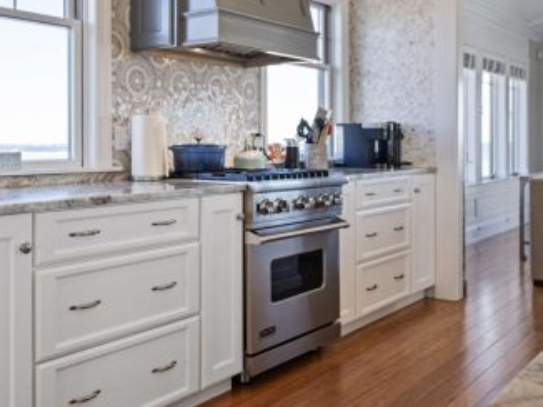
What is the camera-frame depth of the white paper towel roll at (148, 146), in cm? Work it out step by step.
Edges: (147, 114), (148, 180)
Actual span across the view ~ 31.0 cm
Apparent span = sqrt((148 - 147)**2 + (180 - 114)**2) = 66 px
Focal length ~ 650 px
Distance = focal length * actual span / apparent span = 650 * 31.0 / 66 = 305.3 cm
